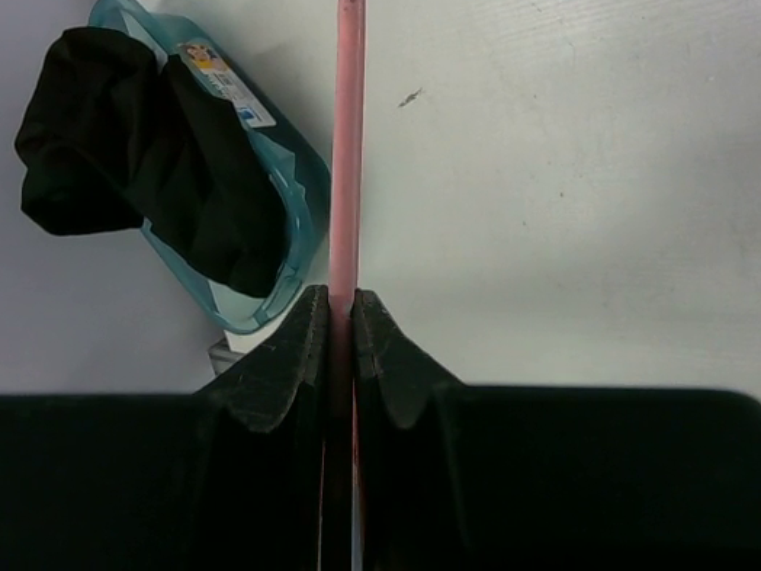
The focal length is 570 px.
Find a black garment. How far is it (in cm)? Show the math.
Pixel: (124, 143)
Opposite edges: (27, 114), (278, 193)
Size in pixels = √((278 - 27)² + (193 - 114)²) = 263 px
True size ≈ 23.6 cm
Distance from the camera = focal length × true size / size in pixels = 570 × 23.6 / 263 = 51.1 cm
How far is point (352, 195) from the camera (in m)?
0.143
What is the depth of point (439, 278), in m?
0.521
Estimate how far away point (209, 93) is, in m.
0.508
